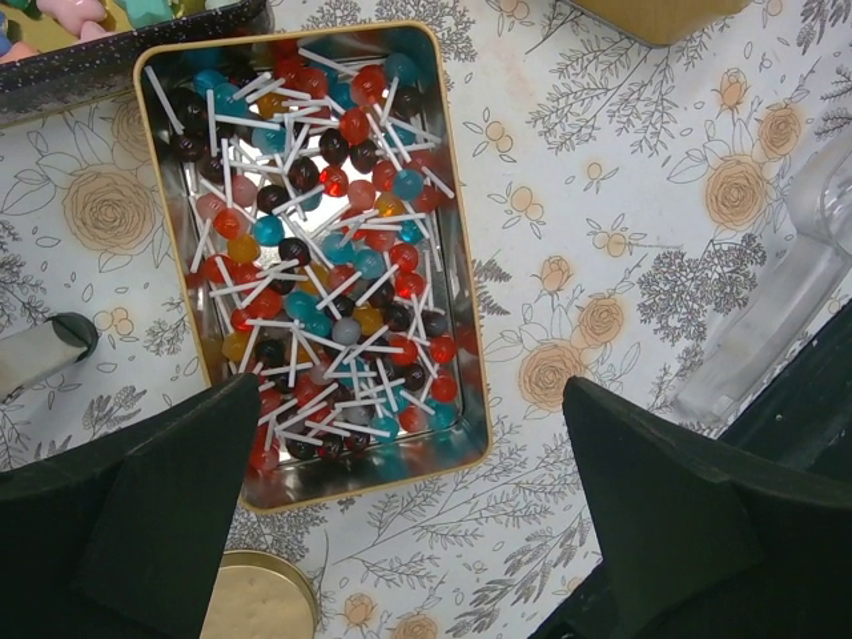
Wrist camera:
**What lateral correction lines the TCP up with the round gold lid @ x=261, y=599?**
Around 8.0 cm left.

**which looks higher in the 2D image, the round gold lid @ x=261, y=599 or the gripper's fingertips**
The gripper's fingertips are higher in the 2D image.

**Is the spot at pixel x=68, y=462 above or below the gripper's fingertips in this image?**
The spot at pixel x=68, y=462 appears below the gripper's fingertips in the image.

